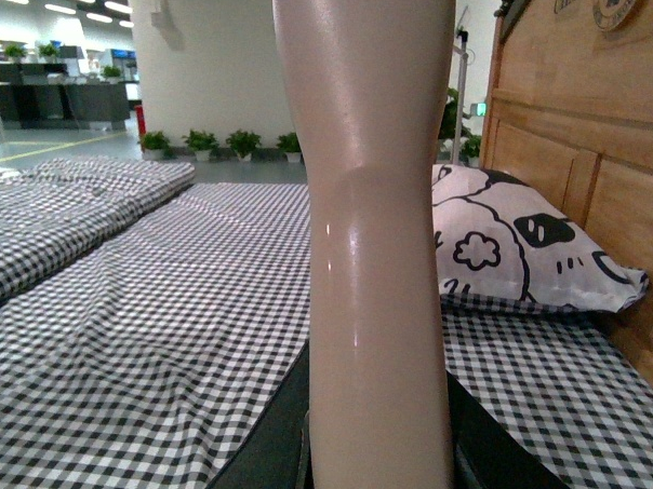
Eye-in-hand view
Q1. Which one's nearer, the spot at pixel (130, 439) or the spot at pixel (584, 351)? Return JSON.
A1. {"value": "spot at pixel (130, 439)"}

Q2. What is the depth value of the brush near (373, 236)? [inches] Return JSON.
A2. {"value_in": 3.1}

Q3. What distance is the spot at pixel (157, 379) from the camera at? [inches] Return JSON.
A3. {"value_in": 22.3}

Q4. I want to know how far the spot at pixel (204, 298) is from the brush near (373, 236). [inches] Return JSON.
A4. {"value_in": 30.1}

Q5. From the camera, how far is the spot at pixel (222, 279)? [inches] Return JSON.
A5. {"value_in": 34.7}

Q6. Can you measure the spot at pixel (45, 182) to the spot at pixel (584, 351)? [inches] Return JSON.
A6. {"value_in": 56.0}

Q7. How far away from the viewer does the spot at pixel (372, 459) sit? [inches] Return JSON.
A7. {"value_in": 2.6}

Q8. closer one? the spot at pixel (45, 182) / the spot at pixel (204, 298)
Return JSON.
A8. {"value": "spot at pixel (204, 298)"}

